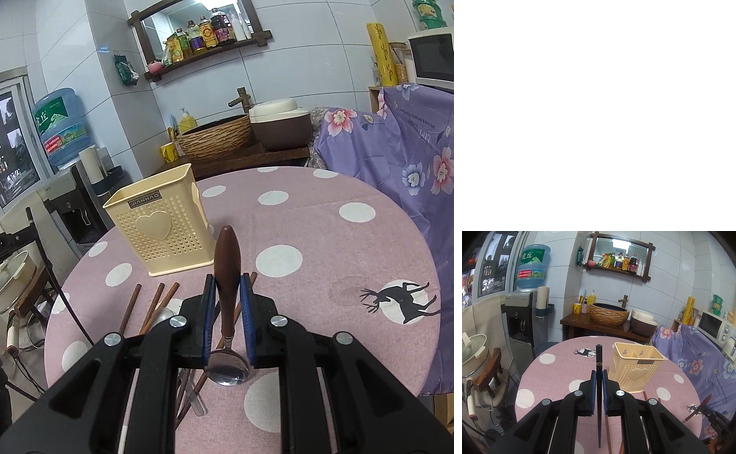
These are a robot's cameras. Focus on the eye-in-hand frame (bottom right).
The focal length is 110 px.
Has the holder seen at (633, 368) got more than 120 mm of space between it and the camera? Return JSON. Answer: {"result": true}
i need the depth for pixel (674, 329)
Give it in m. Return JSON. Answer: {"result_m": 1.120}
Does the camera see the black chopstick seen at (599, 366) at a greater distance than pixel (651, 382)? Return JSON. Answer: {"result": false}
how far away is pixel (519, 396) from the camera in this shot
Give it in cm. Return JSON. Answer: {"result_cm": 22.3}
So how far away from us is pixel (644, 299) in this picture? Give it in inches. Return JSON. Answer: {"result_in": 42.8}
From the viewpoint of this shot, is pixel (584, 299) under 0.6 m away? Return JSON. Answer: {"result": false}
